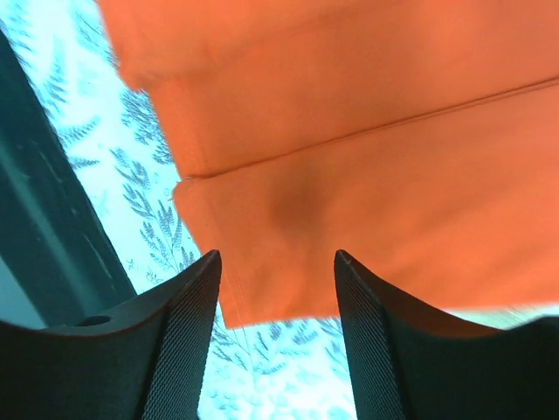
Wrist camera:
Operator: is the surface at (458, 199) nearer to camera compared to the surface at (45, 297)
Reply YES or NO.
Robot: YES.
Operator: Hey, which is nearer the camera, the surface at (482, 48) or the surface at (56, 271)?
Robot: The nearer one is the surface at (482, 48).
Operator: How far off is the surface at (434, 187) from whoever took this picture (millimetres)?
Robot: It's about 158 millimeters away.
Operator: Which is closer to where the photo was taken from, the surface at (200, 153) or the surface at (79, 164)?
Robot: Pretty sure it's the surface at (200, 153).
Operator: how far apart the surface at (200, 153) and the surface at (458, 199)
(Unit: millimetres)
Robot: Approximately 132 millimeters.
